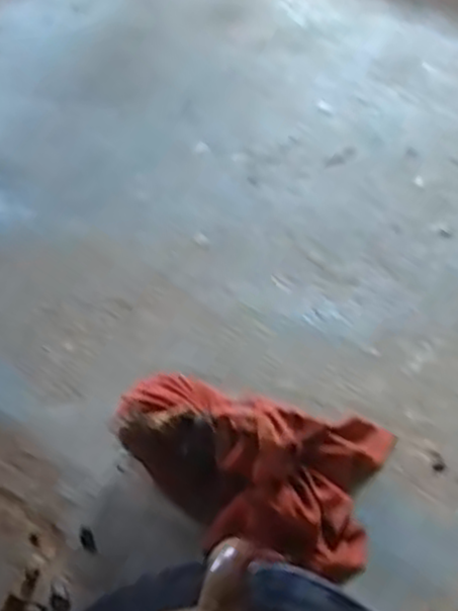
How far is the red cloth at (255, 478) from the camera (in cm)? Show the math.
Edges: (118, 405), (380, 468)
Actual span: about 27.4 cm
Span in the image = sqrt((380 - 118)^2 + (468 - 405)^2) = 269 px
Focal length: about 740 px
Depth = focal length * actual span / span in the image = 740 * 27.4 / 269 = 75.4 cm
